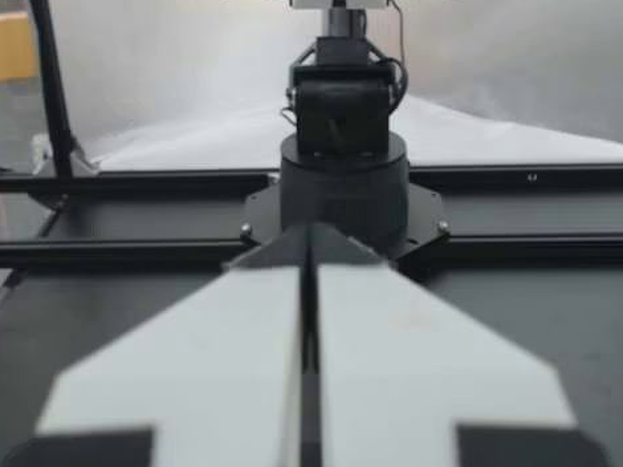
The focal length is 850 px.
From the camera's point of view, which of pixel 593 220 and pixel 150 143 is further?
pixel 150 143

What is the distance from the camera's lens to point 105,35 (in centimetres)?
103.7

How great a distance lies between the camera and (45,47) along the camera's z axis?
0.937 meters

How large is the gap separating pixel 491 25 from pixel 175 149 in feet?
1.522

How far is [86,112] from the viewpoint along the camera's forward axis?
3.468ft

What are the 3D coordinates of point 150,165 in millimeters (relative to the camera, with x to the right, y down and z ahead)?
(-198, -84, 1042)

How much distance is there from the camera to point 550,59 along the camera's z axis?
115.9cm

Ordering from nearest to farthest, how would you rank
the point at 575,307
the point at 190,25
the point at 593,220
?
the point at 575,307 < the point at 593,220 < the point at 190,25

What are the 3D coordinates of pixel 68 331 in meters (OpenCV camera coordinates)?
(-0.208, 0.084, 0.719)

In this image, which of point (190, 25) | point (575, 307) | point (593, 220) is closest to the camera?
point (575, 307)

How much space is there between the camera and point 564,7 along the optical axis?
1.122 meters

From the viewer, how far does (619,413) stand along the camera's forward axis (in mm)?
613

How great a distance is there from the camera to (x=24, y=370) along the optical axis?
66.6cm

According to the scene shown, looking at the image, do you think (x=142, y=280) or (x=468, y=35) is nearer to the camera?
(x=142, y=280)

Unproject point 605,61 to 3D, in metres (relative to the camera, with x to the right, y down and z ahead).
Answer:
(0.389, -0.227, 1.130)

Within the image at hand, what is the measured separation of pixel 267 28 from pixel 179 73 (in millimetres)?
133

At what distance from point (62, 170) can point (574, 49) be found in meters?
0.682

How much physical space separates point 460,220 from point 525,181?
0.135m

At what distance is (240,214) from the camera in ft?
3.084

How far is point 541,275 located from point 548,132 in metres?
0.427

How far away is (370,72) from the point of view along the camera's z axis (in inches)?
25.07

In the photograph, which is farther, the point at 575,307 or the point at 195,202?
the point at 195,202

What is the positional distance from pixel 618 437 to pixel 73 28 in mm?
763
